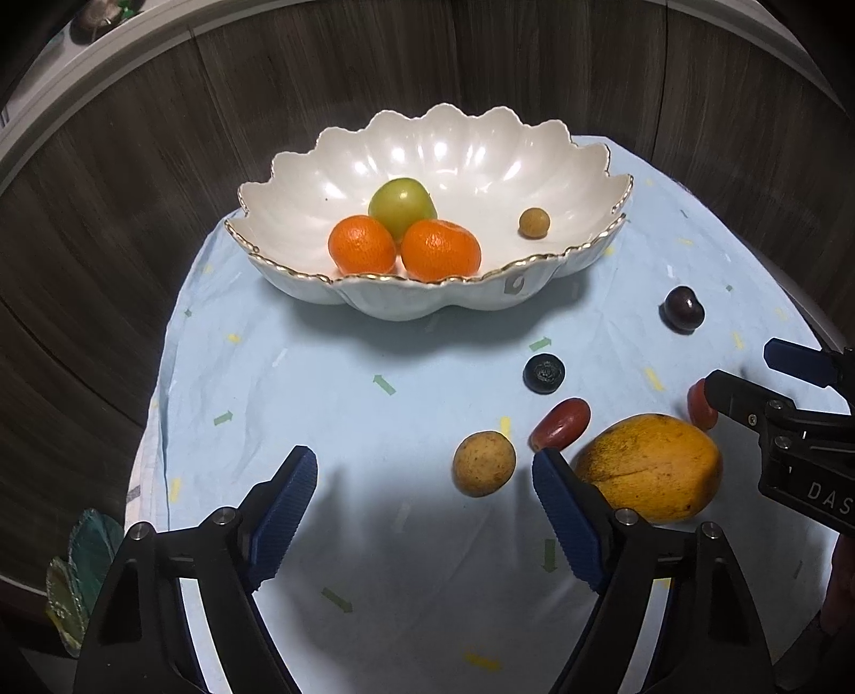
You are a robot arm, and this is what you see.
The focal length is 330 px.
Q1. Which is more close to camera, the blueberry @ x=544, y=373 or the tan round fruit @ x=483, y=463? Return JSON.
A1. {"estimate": "tan round fruit"}

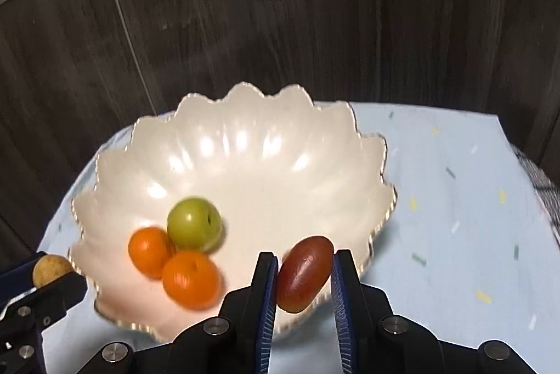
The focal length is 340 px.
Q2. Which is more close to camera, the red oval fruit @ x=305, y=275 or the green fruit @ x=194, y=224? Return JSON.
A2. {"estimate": "red oval fruit"}

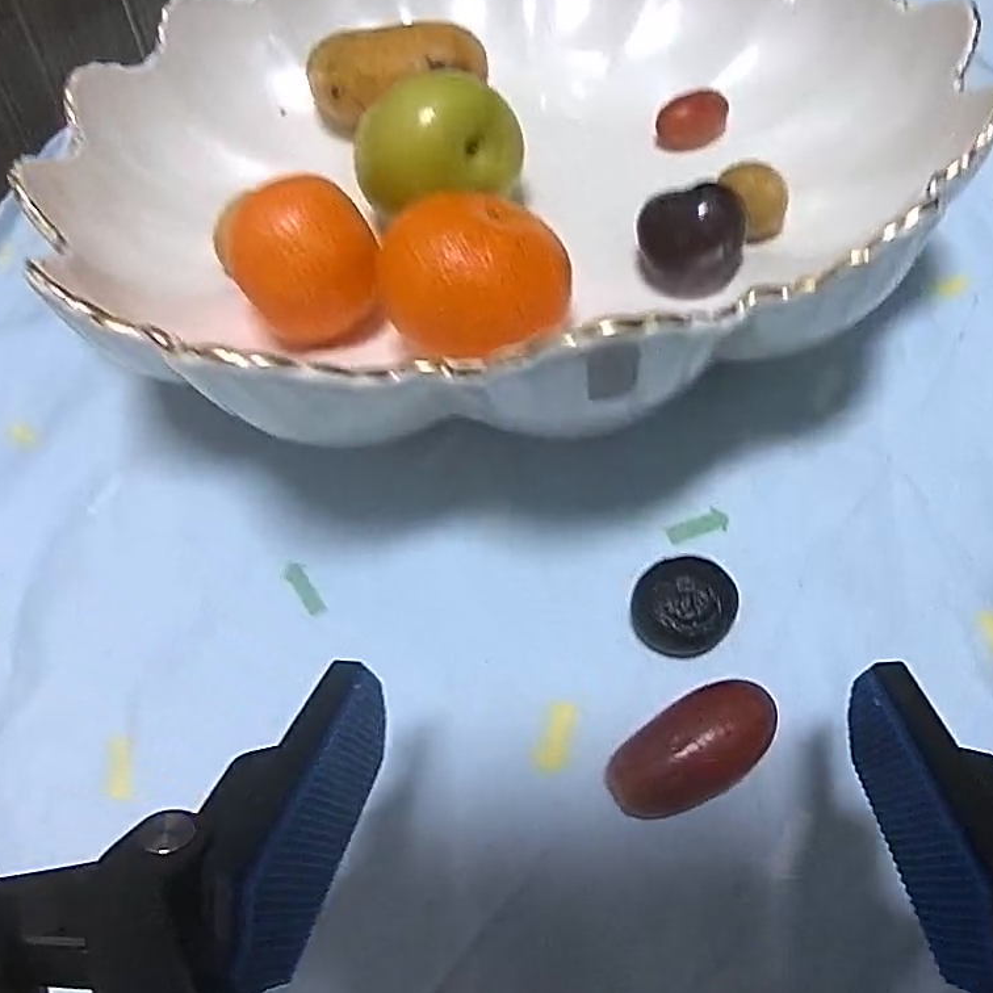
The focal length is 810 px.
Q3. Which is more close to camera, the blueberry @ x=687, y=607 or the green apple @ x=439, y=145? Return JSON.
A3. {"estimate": "blueberry"}

